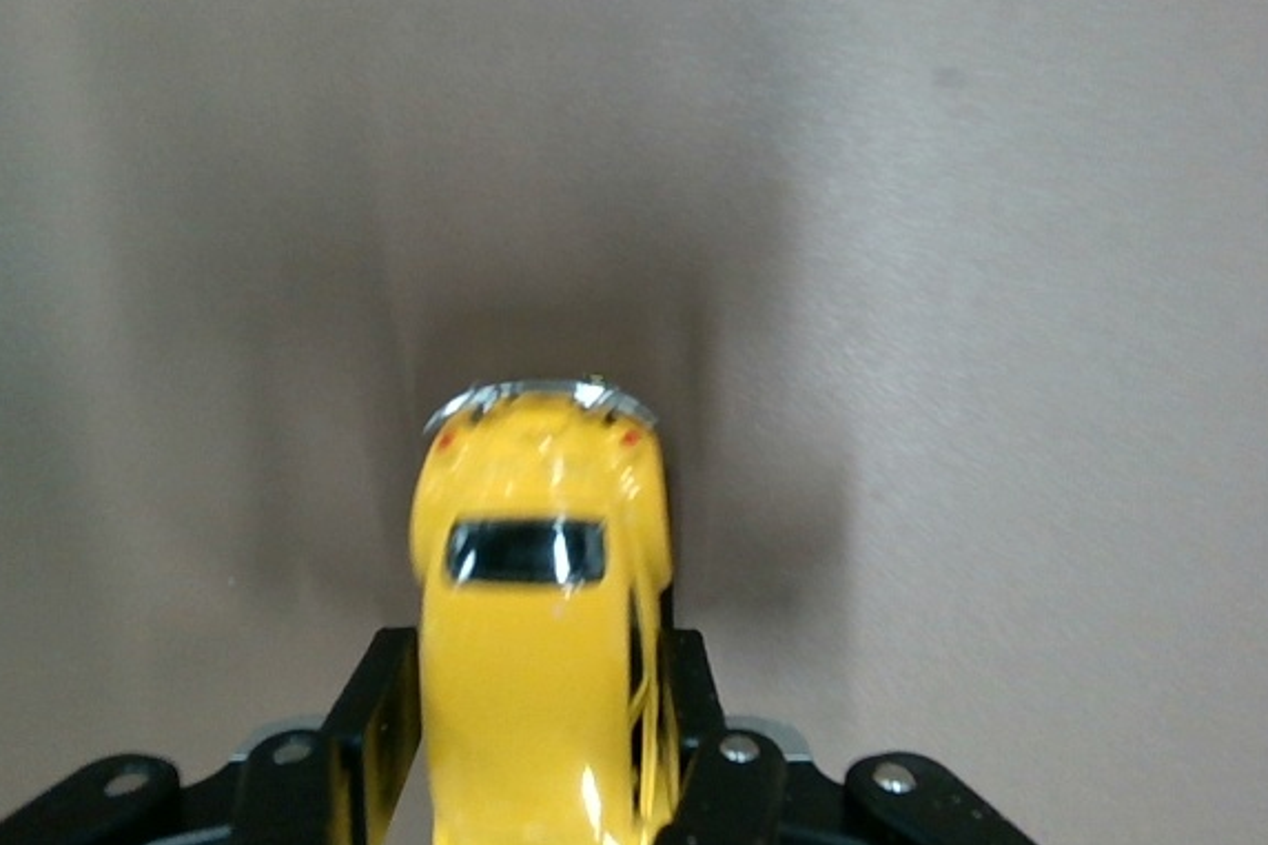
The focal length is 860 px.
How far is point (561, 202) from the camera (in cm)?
15.7
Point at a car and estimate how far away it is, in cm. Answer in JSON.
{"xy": [542, 537], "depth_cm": 13.8}
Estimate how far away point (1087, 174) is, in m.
0.148
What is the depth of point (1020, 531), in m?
0.159
